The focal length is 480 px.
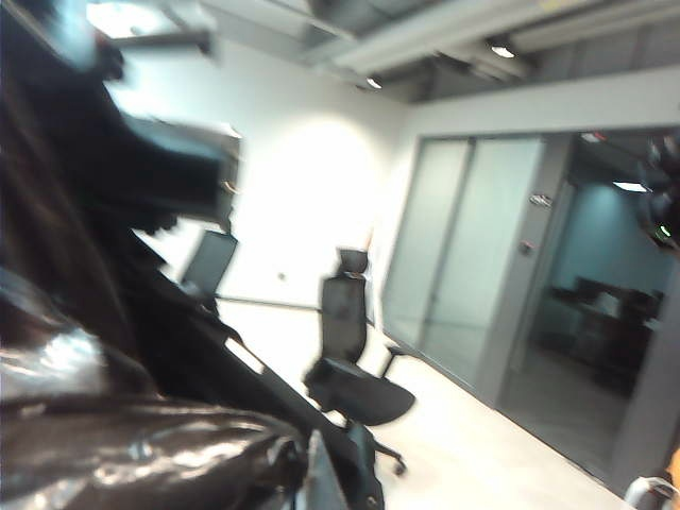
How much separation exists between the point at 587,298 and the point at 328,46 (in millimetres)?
3236

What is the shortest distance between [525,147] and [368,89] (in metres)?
2.095

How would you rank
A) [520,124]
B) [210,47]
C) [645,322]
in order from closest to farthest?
[210,47] < [645,322] < [520,124]

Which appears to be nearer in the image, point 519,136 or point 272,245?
point 519,136

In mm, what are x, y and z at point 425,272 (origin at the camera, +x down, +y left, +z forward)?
(165, -777, 4894)

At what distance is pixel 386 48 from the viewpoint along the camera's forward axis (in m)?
3.957

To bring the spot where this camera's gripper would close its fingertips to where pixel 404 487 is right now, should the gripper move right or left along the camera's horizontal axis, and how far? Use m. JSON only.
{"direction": "right", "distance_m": 0.291}

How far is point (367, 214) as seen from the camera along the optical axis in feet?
18.734

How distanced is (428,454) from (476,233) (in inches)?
82.84

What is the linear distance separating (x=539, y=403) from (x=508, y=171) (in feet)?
6.200

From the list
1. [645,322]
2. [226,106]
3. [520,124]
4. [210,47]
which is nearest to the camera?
[210,47]

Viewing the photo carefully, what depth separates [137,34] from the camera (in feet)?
0.701

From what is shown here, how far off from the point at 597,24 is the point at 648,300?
1.880 m

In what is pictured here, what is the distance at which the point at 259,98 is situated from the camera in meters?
4.969

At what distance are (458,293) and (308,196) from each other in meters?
2.006

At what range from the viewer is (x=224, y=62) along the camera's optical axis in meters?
4.767

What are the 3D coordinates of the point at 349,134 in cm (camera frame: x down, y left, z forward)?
(-138.3, 0.1, 546.2)

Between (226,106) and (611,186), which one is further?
(226,106)

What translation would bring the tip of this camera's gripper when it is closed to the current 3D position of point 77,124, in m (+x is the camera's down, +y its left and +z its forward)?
(-0.100, 0.118, 0.132)

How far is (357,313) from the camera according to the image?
2687 mm

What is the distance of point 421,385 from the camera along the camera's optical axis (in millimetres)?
4075

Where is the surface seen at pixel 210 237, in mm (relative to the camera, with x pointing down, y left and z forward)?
(-130, 948, 3308)

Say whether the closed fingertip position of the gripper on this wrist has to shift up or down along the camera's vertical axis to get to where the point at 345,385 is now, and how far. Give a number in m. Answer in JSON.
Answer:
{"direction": "down", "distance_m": 0.619}

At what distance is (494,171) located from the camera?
4204 mm

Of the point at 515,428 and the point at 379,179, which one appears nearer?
the point at 515,428

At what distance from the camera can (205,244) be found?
3.304 m

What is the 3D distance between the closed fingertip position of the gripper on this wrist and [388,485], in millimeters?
2639
